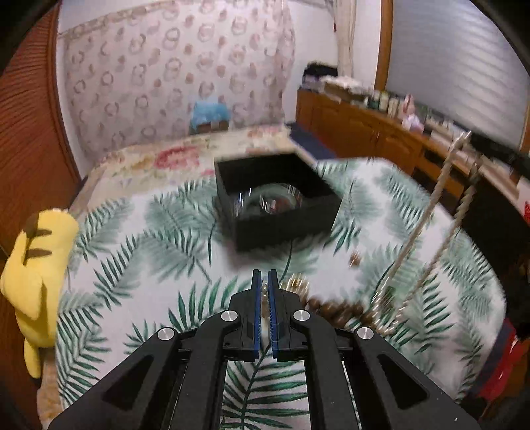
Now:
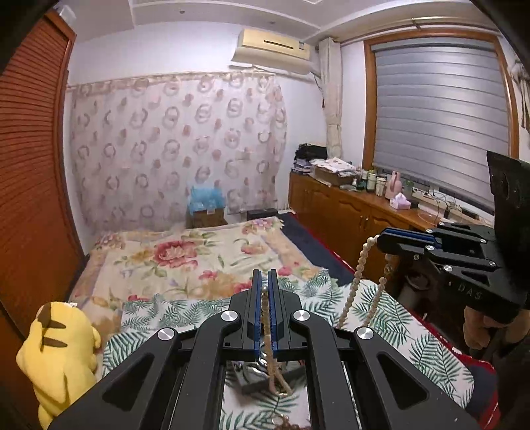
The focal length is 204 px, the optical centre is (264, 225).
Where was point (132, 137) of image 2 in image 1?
[130, 62]
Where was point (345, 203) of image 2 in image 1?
[355, 119]
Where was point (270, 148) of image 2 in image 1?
[277, 63]
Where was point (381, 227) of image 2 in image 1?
[393, 145]
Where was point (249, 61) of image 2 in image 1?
out of view
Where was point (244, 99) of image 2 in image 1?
[249, 17]
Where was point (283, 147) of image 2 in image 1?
[291, 64]
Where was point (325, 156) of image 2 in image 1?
[336, 75]
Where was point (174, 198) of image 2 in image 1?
[176, 115]
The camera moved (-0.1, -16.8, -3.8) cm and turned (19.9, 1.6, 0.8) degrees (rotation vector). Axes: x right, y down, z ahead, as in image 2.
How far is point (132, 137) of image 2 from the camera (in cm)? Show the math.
Match in image 1: (130, 62)
Lens distortion: too large to triangulate
Estimated depth ≈ 149.3 cm
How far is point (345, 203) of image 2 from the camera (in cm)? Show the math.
Match in image 1: (355, 119)
Lens distortion: too large to triangulate
Estimated depth ≈ 164.0 cm
